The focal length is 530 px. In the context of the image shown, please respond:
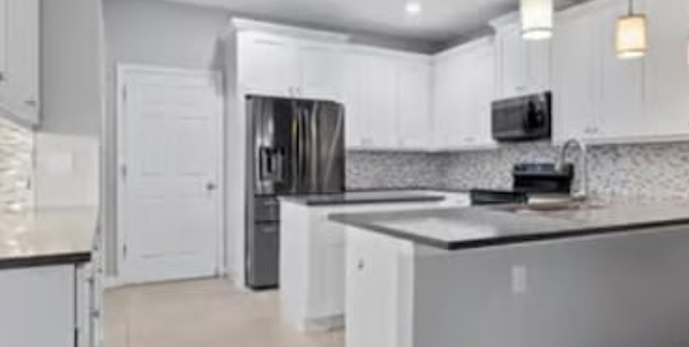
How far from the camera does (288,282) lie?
4.01 metres

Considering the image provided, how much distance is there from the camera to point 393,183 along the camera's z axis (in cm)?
605

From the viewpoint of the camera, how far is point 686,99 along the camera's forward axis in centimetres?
313

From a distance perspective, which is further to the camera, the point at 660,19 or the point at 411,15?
the point at 411,15

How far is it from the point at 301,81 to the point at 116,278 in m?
2.46

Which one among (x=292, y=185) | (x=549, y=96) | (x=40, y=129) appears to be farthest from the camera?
(x=292, y=185)

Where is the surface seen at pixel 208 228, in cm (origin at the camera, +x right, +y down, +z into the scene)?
(-130, 54, 545)

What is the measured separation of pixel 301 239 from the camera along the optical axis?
12.7 feet

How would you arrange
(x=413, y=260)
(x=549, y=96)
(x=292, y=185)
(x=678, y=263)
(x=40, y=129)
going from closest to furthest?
(x=413, y=260) < (x=678, y=263) < (x=40, y=129) < (x=549, y=96) < (x=292, y=185)

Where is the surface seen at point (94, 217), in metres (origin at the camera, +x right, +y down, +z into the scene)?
(-1.16, 0.20, 2.70)

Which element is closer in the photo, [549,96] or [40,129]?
[40,129]

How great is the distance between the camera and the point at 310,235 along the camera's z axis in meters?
3.77

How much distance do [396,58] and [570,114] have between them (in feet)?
7.22

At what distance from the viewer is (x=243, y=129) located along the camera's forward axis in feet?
16.2

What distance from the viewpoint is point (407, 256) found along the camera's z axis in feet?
6.53

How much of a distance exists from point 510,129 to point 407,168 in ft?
5.85

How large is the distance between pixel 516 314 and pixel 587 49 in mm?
2542

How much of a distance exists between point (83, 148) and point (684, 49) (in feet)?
12.2

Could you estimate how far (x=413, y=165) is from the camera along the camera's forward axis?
6161 mm

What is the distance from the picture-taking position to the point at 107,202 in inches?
202

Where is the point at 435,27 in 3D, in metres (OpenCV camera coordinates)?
(1.04, -1.64, 5.75)

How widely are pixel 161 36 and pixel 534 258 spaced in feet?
14.0

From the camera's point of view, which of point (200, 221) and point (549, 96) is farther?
point (200, 221)
